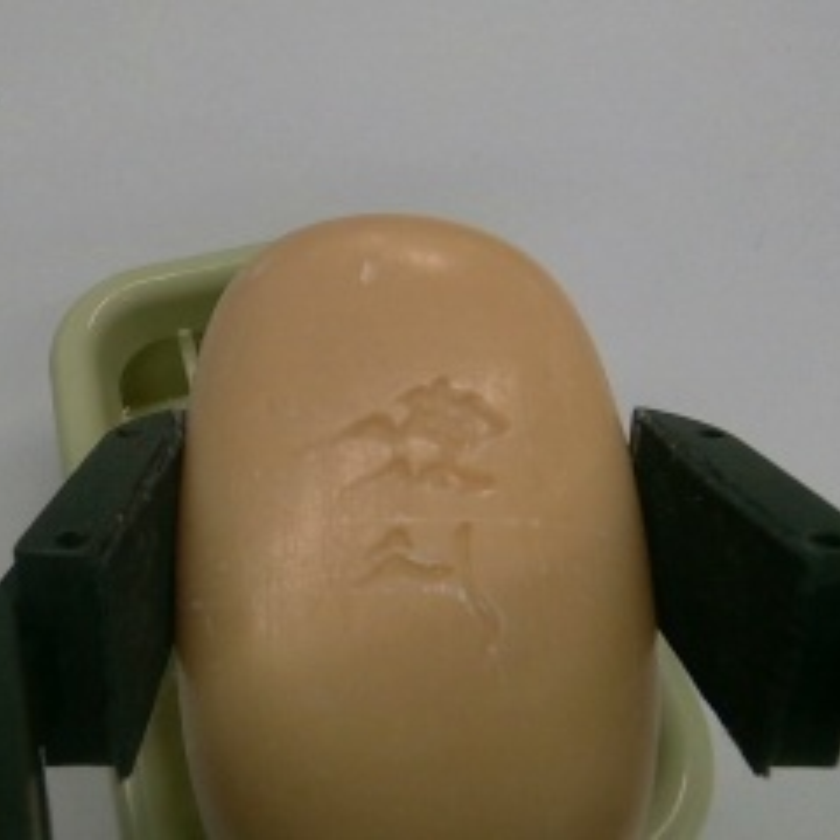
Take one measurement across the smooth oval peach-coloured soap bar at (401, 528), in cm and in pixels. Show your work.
True span ~ 5.2 cm
Opposite edges: (183, 528), (638, 528)
Span in the image = 638 - 183 = 455 px
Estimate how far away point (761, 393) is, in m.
0.175
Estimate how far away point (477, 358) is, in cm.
8.7
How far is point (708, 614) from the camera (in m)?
0.079
